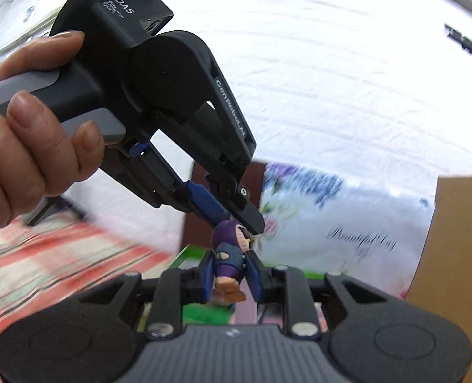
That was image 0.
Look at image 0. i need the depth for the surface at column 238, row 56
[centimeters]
about 52.2 centimeters
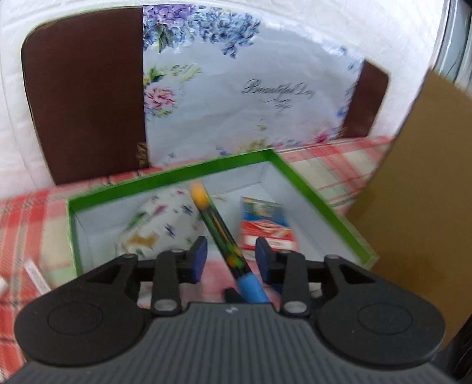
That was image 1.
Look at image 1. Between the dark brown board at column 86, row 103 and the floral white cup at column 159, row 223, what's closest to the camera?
the floral white cup
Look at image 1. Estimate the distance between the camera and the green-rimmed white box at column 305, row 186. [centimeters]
about 27.7 centimeters
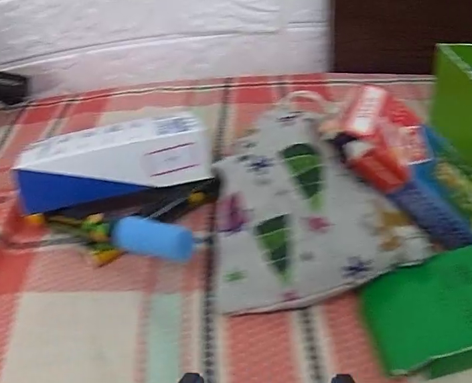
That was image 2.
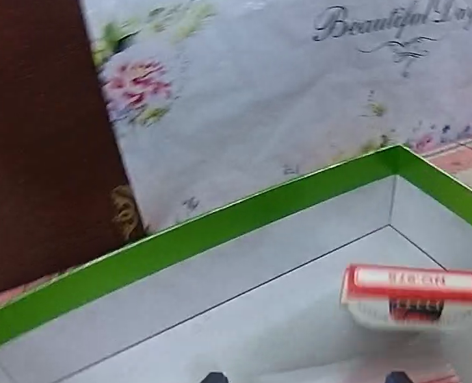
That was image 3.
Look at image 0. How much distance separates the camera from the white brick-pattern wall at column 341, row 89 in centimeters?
about 48.7 centimeters
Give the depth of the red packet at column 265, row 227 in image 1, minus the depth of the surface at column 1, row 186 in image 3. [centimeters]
-6.4 centimeters
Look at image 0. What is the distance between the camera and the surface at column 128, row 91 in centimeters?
about 11.1 centimeters
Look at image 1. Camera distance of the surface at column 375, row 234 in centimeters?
about 25.5 centimeters
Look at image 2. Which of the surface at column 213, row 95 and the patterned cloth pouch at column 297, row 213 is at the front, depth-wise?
the patterned cloth pouch at column 297, row 213
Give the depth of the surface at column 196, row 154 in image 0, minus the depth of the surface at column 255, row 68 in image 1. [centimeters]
-16.7 centimeters
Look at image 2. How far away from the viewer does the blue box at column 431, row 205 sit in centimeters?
about 24.5 centimeters
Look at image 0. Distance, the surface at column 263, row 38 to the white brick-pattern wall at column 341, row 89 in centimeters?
about 22.2 centimeters
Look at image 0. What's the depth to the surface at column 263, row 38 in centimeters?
about 50.8 centimeters
